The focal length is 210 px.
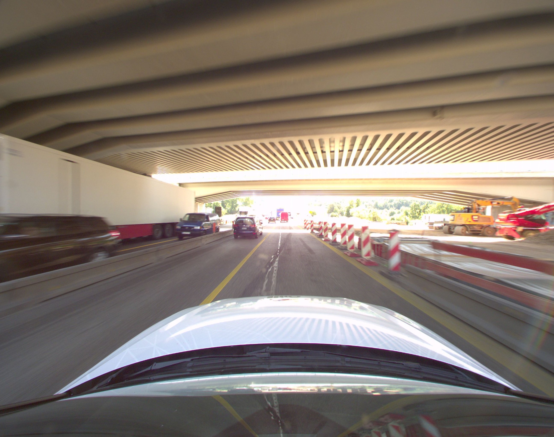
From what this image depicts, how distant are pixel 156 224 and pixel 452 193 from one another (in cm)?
3602

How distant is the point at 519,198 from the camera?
2401 centimetres

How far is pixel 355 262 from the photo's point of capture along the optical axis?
6.99 metres

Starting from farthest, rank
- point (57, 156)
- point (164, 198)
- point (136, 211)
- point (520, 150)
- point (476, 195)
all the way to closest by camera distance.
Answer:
point (476, 195) > point (520, 150) > point (164, 198) > point (136, 211) > point (57, 156)

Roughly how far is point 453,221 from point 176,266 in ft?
92.9

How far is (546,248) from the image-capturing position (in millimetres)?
13473

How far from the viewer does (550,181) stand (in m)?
23.4

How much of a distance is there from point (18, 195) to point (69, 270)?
5.11 meters

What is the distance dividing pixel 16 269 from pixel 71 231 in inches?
98.4

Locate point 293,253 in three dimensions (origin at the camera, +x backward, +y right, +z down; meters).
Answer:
(-8.90, 0.54, 1.53)

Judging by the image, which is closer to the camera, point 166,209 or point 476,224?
point 166,209

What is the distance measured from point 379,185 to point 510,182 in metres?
14.1

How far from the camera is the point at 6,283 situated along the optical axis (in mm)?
3985

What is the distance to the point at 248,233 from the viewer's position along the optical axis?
14.0 meters

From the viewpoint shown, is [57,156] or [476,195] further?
[476,195]

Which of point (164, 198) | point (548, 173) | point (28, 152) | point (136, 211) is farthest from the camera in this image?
point (548, 173)

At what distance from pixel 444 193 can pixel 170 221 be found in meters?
34.5

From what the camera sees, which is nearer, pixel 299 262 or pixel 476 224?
pixel 299 262

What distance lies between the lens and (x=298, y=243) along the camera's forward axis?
1223 cm

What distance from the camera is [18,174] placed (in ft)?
21.9

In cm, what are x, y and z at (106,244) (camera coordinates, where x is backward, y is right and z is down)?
(-624, -526, 80)

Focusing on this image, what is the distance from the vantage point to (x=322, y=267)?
6.29 m

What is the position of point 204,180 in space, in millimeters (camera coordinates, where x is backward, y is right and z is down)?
(-32701, -12038, -5737)
